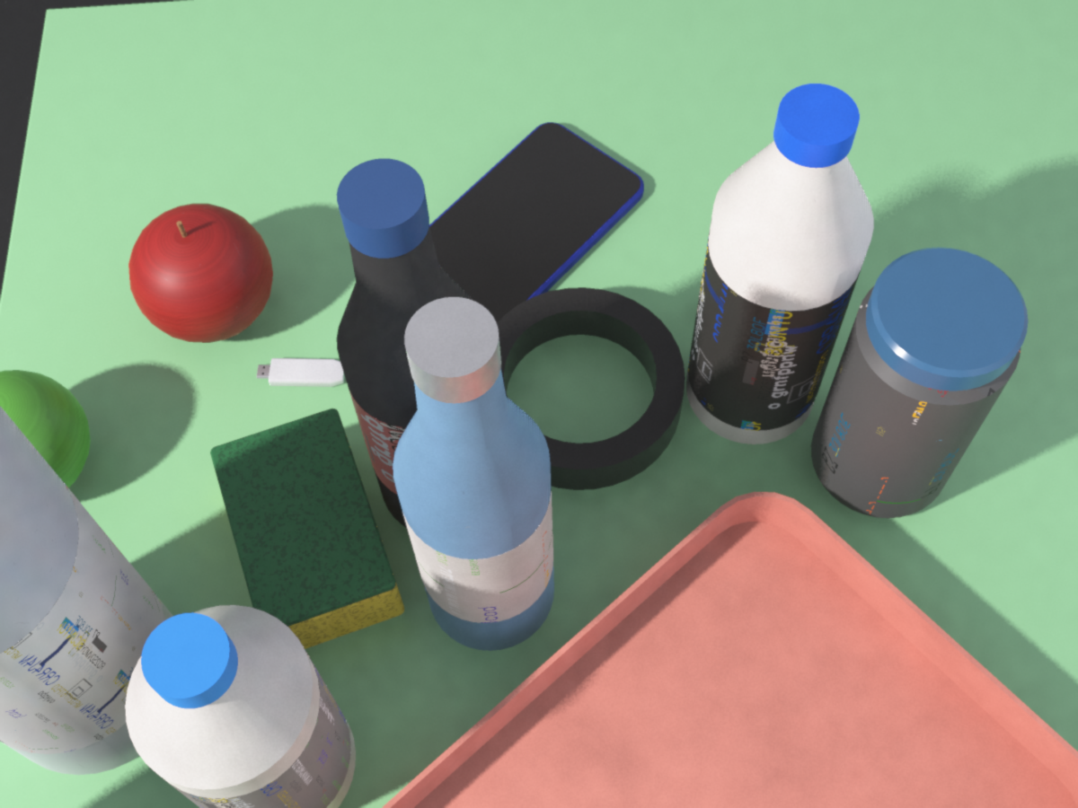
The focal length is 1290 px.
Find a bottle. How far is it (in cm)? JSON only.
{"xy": [780, 272], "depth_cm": 51.7}
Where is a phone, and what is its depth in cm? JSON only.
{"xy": [533, 217], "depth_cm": 70.5}
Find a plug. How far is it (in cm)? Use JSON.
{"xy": [302, 373], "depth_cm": 66.4}
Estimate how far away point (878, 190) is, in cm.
71.9
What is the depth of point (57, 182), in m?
0.735
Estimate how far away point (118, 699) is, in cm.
52.7
